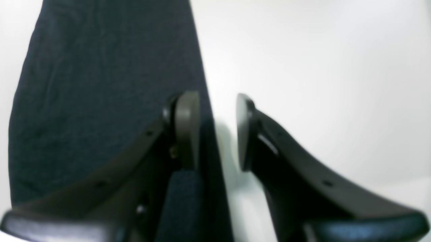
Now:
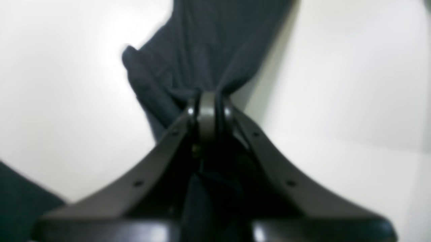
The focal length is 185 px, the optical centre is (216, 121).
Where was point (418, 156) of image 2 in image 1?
[419, 186]
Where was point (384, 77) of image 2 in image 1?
[343, 71]
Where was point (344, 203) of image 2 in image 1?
on the gripper
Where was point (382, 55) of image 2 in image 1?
[337, 38]
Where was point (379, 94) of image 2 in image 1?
[337, 100]
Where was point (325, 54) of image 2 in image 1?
[241, 63]
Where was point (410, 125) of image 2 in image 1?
[399, 137]
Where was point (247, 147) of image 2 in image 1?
on the gripper
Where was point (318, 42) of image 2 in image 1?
[229, 49]
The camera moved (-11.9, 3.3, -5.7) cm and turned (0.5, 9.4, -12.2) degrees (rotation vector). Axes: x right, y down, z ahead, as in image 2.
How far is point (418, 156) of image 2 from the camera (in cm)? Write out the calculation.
Same point in image 1: (419, 186)
Lens distortion: too large to triangulate
Depth by eye ≈ 20.2 cm
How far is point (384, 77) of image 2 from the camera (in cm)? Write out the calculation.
Same point in image 1: (343, 71)
Lens distortion: small
Corrected for the turn = (343, 71) rotated by (-0.5, -9.4, 12.2) degrees = (309, 100)
Parallax in x = 309 − 384 = -75 px
Pixels from centre = 309 − 216 = 93 px
Depth = (focal length × move right − pixels from centre × move ahead) / parallax = (185 × (-11.9) − 93 × (-5.7)) / (-75) = (-2201.5 − (-530.1)) / (-75) = -1671.4 / (-75) = 22.3 cm
